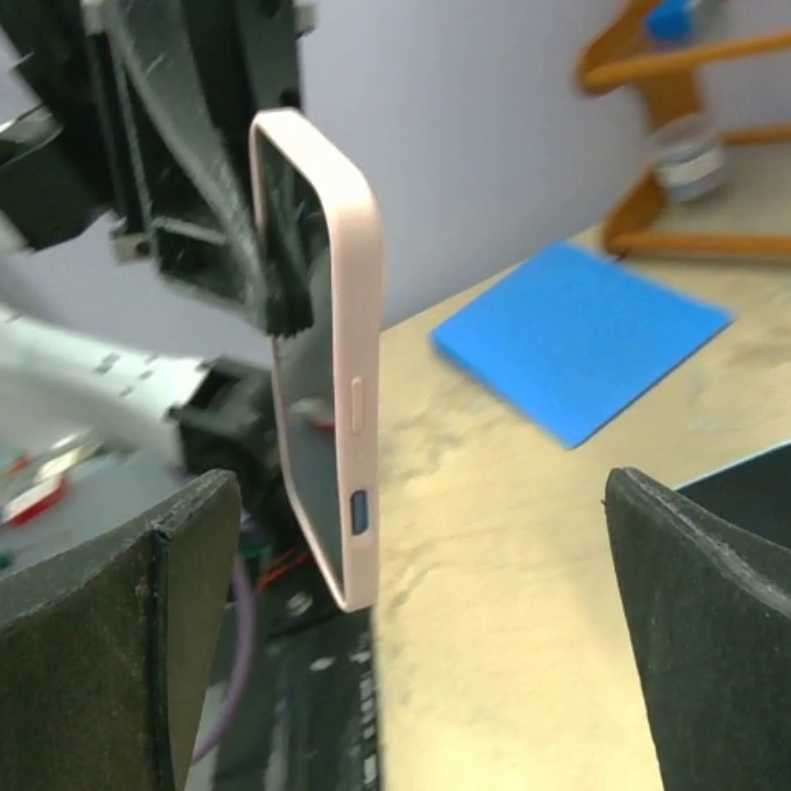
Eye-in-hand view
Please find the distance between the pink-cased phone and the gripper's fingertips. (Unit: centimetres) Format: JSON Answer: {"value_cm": 8.4}
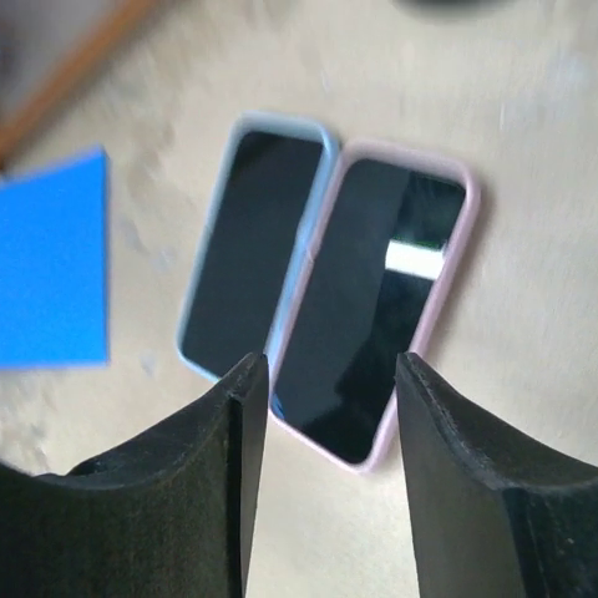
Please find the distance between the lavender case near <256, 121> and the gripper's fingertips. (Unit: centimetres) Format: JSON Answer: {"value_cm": 20.4}
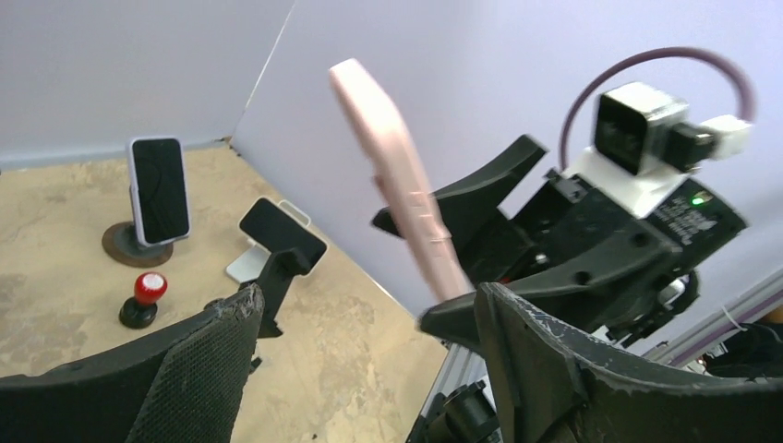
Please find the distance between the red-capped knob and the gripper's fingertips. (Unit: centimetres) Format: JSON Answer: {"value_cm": 44.7}
